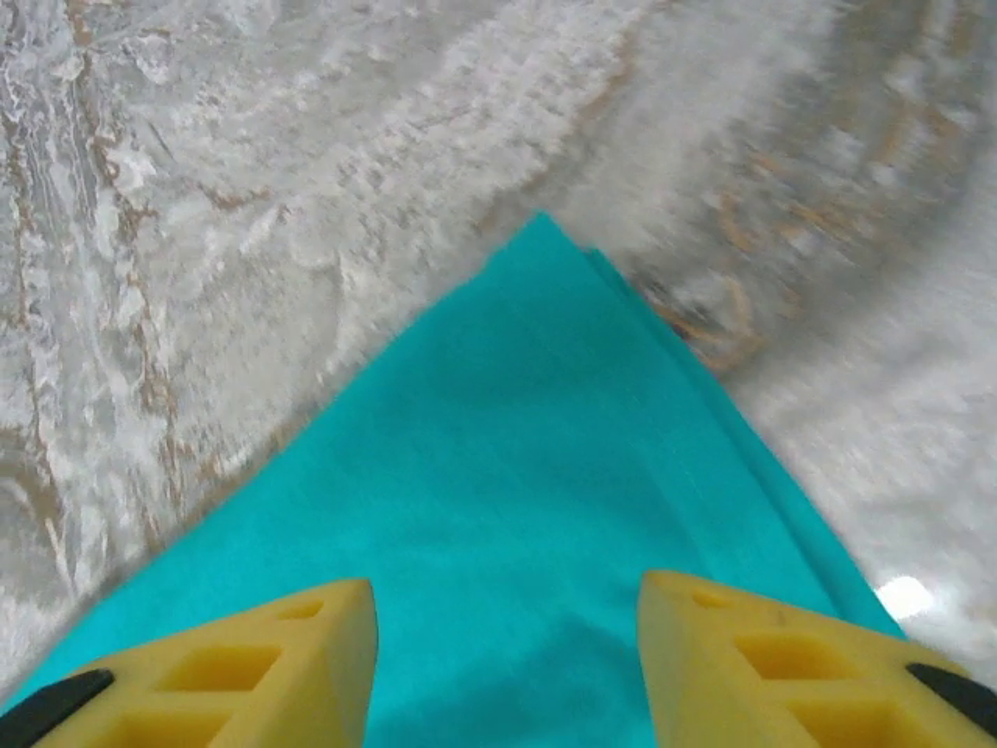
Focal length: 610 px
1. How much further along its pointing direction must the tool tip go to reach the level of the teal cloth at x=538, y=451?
About 1.9 in.
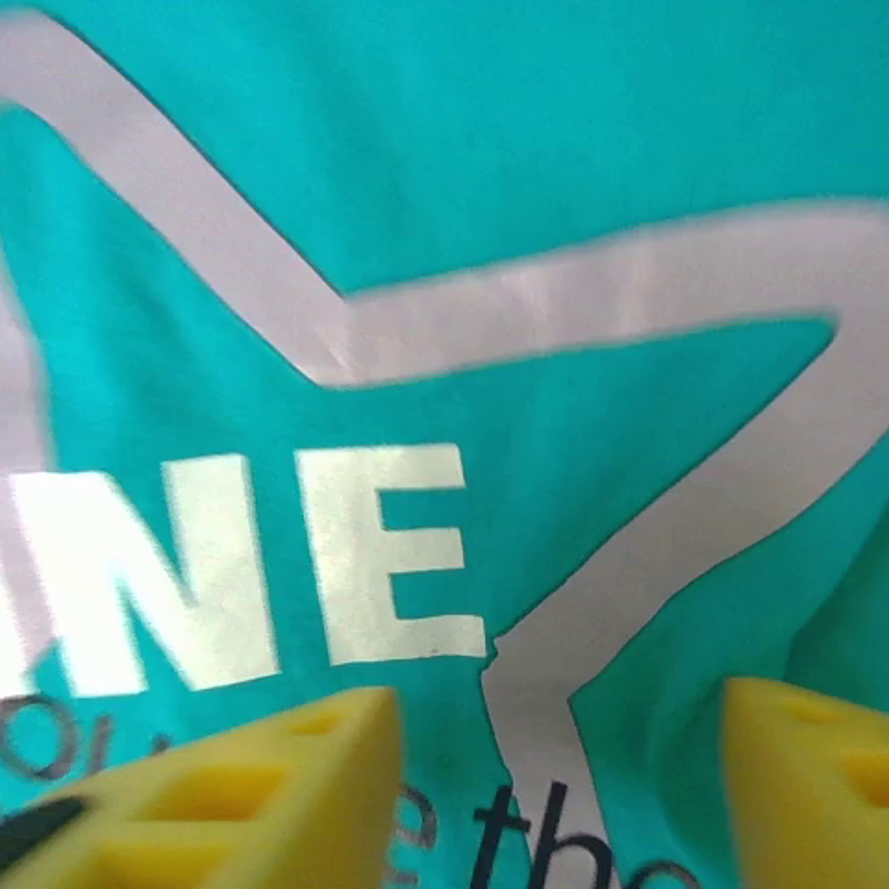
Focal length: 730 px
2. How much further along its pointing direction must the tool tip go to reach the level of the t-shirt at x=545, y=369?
About 1.0 in.
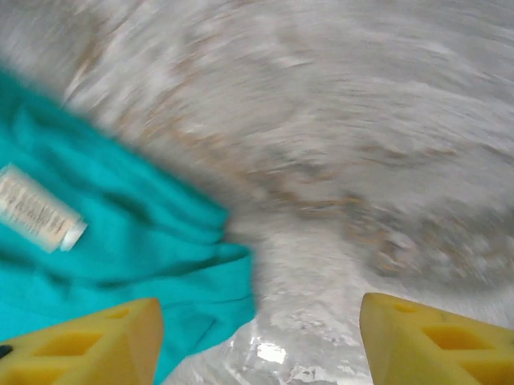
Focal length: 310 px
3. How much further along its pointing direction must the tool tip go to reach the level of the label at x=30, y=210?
About 2.0 in.
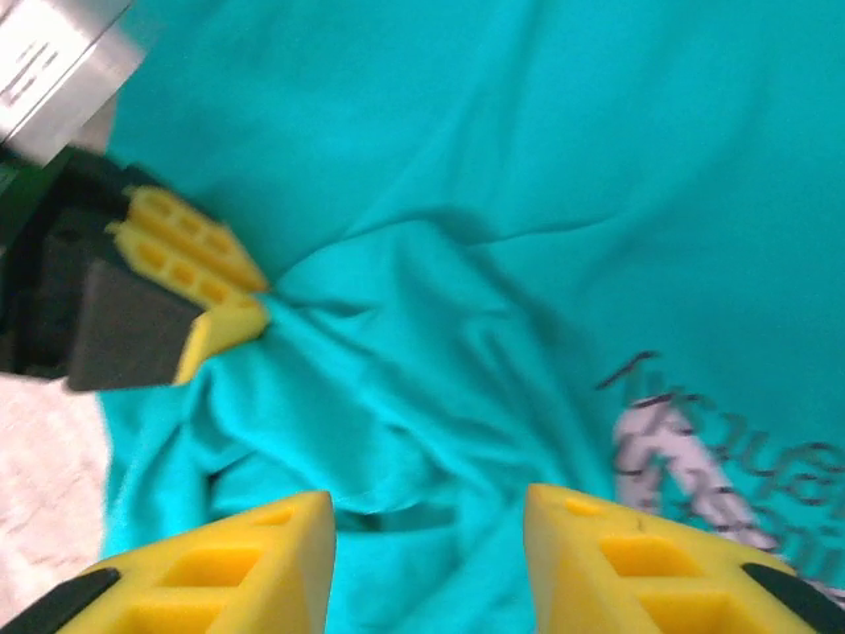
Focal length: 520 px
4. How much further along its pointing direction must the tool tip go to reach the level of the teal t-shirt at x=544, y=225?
About 4.2 in.
